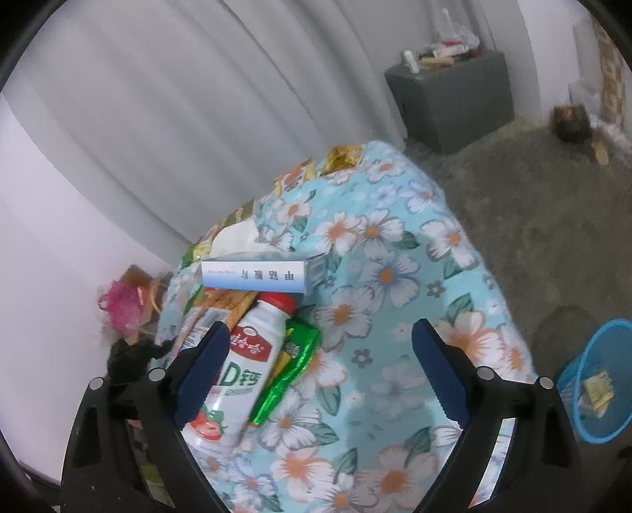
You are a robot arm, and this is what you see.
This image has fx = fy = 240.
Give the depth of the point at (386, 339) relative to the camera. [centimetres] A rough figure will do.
20 cm
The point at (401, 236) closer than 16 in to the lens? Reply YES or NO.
YES
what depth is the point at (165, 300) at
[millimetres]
480 mm
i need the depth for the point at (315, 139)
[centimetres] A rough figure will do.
99 cm
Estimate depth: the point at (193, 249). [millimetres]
517 mm
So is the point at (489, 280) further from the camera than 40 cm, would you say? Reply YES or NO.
NO
